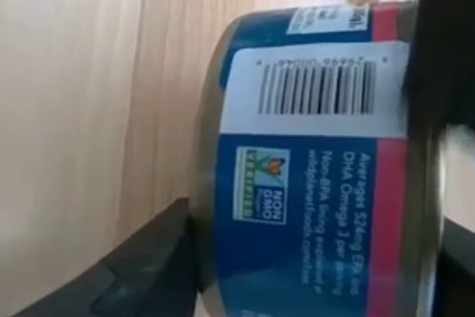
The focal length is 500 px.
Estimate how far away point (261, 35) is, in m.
0.098
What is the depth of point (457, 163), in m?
0.293
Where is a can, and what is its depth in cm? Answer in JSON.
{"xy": [317, 178], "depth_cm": 8.4}
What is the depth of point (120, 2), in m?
0.133
